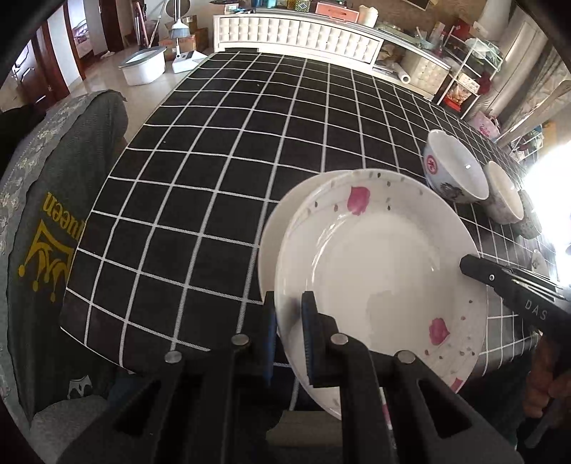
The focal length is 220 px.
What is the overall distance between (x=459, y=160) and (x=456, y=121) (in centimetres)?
29.6

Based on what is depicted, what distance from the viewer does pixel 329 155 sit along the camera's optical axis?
0.240 metres

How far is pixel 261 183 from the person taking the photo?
212mm

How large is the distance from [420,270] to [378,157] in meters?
0.162

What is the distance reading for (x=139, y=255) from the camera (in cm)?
16.7

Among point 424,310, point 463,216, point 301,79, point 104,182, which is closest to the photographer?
point 424,310

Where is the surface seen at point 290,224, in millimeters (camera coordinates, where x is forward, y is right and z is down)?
(121, 1, -8)

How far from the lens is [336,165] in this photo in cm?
23.5

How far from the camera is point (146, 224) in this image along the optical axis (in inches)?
7.07

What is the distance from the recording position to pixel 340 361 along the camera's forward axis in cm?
6.7

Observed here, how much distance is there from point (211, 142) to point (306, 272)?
0.621ft

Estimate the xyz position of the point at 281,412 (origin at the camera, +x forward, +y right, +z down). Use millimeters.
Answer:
(135, -6, 138)

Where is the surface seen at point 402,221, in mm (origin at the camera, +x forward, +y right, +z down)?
(173, 100, -16)

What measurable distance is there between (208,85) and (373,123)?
27.4 cm

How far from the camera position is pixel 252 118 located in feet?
0.823

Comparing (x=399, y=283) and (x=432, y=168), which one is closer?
(x=399, y=283)

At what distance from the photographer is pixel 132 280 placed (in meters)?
0.158

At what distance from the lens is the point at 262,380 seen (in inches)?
2.44

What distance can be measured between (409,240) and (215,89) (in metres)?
0.343

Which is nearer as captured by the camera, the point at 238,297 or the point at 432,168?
the point at 238,297

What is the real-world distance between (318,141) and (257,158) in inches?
3.18

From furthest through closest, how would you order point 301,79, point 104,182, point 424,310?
point 301,79
point 104,182
point 424,310

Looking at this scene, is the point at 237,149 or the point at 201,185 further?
the point at 237,149
